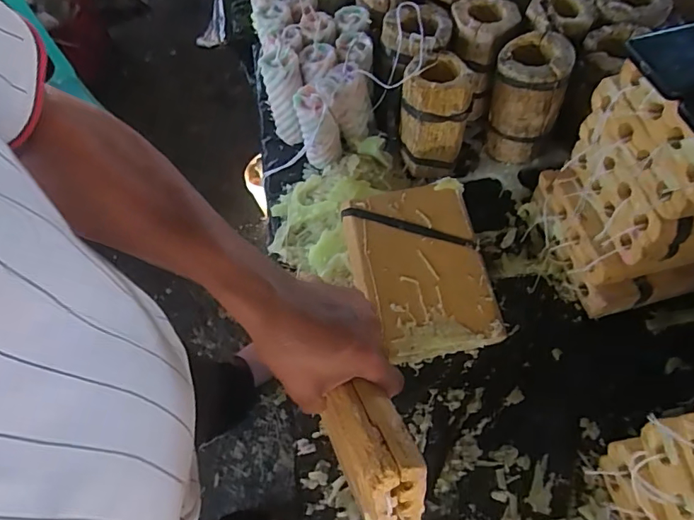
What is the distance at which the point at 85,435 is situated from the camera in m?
0.252

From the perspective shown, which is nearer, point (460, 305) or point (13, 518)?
point (13, 518)

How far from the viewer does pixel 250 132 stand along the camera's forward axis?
6.818ft

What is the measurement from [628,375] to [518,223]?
0.241 meters

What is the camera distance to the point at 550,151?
2.397 feet

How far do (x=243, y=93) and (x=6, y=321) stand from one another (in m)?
1.964

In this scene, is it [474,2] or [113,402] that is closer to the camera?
[113,402]

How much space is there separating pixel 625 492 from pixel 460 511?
17.0cm

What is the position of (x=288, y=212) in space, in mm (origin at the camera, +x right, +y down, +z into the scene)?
(-85, -70, 711)

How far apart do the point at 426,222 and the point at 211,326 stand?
1.048 meters

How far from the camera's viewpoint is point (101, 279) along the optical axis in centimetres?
28.5

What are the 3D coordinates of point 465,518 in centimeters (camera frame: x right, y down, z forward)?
(12.7, 27.8, 52.0)

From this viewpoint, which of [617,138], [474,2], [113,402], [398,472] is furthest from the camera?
[474,2]

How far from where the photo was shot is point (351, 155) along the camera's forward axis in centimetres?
74.4

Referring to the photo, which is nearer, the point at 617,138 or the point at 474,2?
the point at 617,138

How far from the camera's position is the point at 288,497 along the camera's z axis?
124.7 centimetres

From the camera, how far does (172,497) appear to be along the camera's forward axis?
32.0 centimetres

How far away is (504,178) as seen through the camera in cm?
73.2

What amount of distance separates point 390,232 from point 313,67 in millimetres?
262

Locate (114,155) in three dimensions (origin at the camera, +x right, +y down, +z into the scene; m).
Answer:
(-0.173, -0.078, 0.361)

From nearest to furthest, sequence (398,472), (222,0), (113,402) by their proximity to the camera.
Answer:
(113,402), (398,472), (222,0)

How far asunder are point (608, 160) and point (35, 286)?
53.7 cm

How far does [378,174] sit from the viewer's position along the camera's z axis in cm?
72.1
